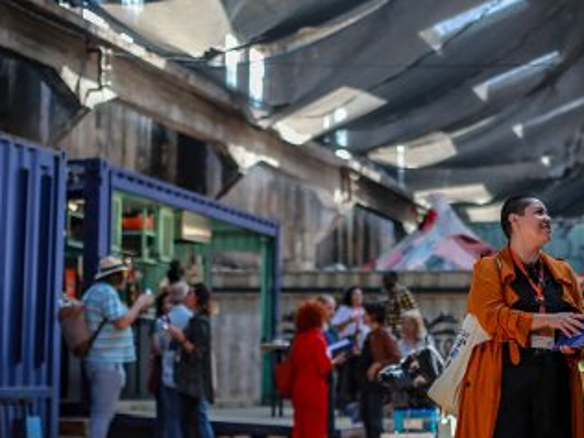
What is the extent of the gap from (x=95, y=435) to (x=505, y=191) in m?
20.9

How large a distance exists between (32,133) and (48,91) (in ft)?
1.94

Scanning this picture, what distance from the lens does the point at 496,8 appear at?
20607mm

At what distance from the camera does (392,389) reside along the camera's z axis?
11.4 metres

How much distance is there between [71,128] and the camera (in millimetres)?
17186

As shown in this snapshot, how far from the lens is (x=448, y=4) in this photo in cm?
1913

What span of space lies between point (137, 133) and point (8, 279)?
8885 millimetres

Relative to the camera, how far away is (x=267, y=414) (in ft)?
56.0

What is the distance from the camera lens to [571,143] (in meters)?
29.9

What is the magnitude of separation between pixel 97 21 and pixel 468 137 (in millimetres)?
11730

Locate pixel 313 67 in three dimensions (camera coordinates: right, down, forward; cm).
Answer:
(28, -195, 1937)

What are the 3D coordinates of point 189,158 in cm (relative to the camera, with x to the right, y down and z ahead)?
(-154, -92, 2269)

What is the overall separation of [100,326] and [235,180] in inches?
421

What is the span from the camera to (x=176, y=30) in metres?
16.4

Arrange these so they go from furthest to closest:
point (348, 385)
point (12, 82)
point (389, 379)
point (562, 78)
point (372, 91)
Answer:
point (562, 78), point (372, 91), point (12, 82), point (348, 385), point (389, 379)

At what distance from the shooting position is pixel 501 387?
20.1 ft

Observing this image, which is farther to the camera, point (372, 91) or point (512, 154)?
point (512, 154)

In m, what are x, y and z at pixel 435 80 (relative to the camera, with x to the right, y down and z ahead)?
(2.13, -2.06, 22.26)

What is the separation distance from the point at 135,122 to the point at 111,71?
141 inches

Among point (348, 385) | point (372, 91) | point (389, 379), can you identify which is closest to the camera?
point (389, 379)

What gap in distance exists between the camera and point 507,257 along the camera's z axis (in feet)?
20.6

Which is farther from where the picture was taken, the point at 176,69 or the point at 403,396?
the point at 176,69

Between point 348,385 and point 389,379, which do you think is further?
point 348,385
